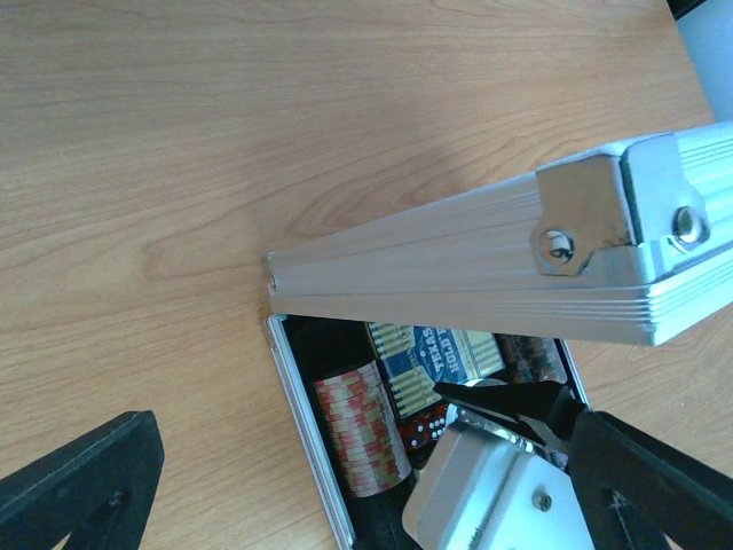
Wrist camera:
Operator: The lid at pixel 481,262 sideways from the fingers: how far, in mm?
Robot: 24 millimeters to the right
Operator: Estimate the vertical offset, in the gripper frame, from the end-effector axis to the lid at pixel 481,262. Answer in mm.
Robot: 35 millimeters up
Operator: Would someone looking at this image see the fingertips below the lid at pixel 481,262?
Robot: yes
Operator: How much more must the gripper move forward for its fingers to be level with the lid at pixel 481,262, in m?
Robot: about 0.014 meters
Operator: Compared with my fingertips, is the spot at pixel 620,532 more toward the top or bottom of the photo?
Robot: bottom
